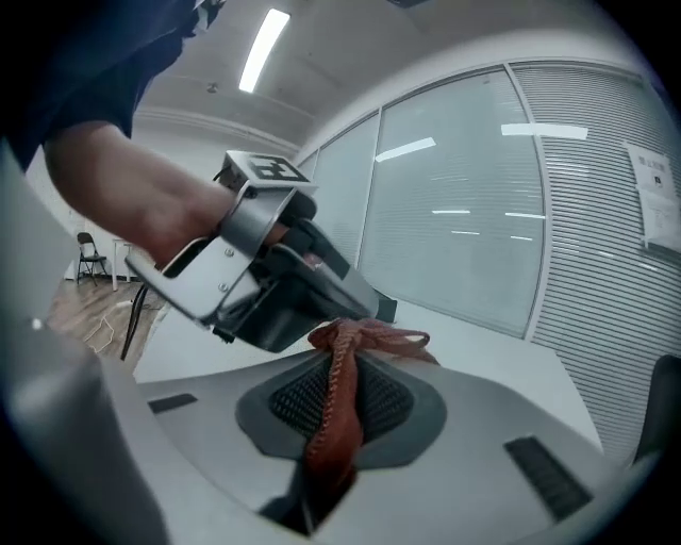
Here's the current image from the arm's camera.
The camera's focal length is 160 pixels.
* **further back: point (392, 233) or point (239, 223):** Point (392, 233)
* **viewer distance to point (359, 160):** 128 centimetres
* **point (230, 293) depth (from camera):** 8 centimetres
* **camera-to-point (265, 335) distance:** 12 centimetres
* **camera-nearest of point (445, 217) and point (247, 278):** Point (247, 278)
